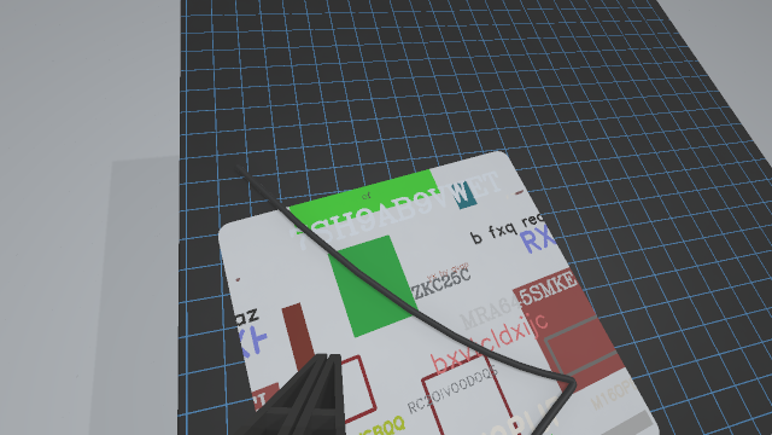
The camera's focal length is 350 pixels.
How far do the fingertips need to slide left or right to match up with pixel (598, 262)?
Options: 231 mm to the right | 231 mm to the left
231 mm to the right
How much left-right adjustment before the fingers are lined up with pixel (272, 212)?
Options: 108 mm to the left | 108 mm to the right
108 mm to the left
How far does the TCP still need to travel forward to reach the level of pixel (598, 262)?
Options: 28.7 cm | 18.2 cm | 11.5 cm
28.7 cm
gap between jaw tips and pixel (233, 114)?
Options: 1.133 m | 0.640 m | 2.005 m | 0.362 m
0.362 m
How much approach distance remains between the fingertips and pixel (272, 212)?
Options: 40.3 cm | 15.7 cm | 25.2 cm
25.2 cm
